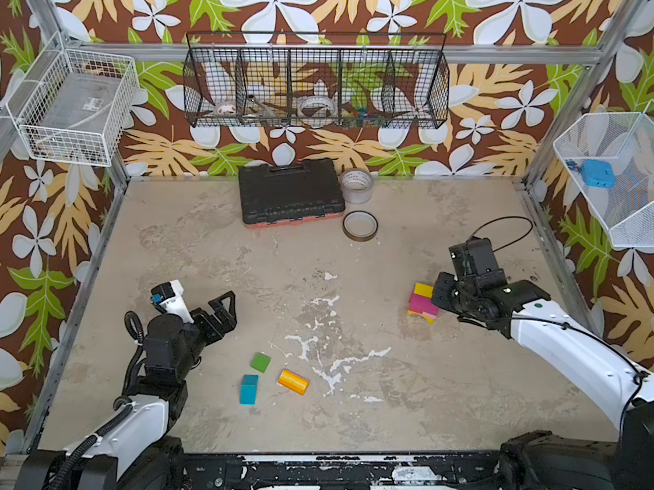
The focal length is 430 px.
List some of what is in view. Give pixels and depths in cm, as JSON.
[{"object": "yellow block", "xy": [429, 320], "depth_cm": 93.3}, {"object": "brown tape roll", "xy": [360, 226], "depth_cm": 111.3}, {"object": "green cube block", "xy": [260, 362], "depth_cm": 89.5}, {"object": "orange cylinder block", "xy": [290, 380], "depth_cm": 85.4}, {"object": "black base rail", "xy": [478, 479], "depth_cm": 75.4}, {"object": "teal wood block", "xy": [249, 383], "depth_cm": 86.6}]
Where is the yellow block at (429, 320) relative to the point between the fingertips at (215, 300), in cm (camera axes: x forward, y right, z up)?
5.1, 45.6, -5.1
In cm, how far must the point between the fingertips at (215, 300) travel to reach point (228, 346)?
11.8
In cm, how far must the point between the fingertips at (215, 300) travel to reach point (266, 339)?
14.4
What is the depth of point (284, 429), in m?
0.82
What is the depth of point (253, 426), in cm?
82.0
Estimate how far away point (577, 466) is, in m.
0.54
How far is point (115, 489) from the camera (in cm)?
44.7
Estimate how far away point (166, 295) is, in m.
0.77
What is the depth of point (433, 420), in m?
0.83
